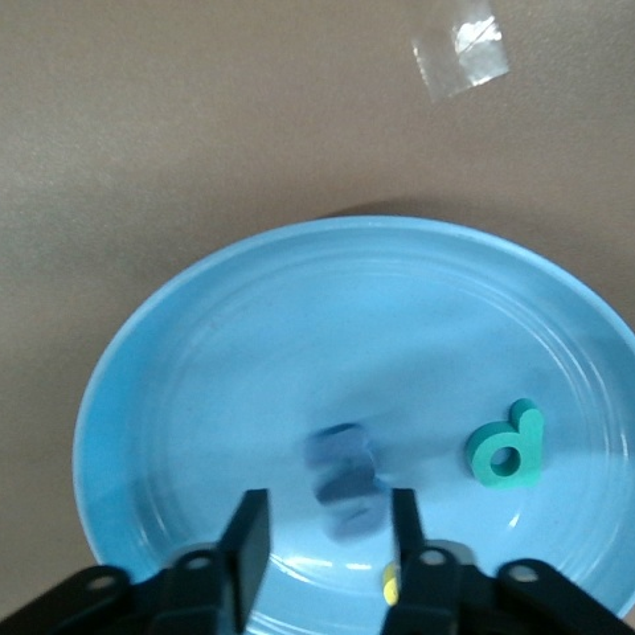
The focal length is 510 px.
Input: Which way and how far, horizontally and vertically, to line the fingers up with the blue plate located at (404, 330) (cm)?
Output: right 2.4, up 6.0
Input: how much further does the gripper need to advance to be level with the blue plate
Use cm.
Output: 0.8
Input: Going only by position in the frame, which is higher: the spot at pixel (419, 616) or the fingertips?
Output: the fingertips
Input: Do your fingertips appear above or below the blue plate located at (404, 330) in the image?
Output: below
